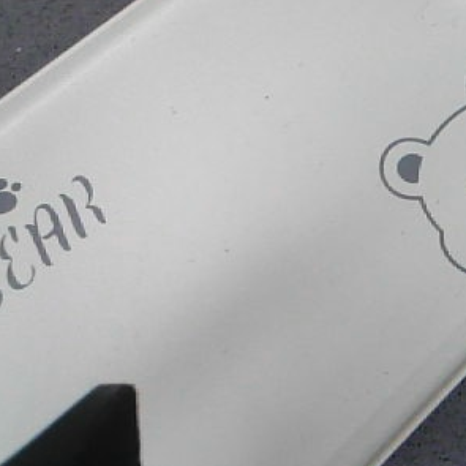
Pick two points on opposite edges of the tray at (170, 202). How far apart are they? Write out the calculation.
True size ≈ 26.8 cm
Edges: (36, 74), (409, 431)
Apparent size = √((409 − 36)² + (431 − 74)²) = 516 px
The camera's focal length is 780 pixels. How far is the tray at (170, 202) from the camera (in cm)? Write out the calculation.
Distance = focal length × true size ÷ apparent size = 780 × 26.8 ÷ 516 = 40.5 cm
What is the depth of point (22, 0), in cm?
44.9
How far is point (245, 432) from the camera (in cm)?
36.5
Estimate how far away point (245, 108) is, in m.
0.424
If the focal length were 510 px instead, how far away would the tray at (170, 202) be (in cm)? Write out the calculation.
Distance = focal length × true size ÷ apparent size = 510 × 26.8 ÷ 516 = 26.5 cm
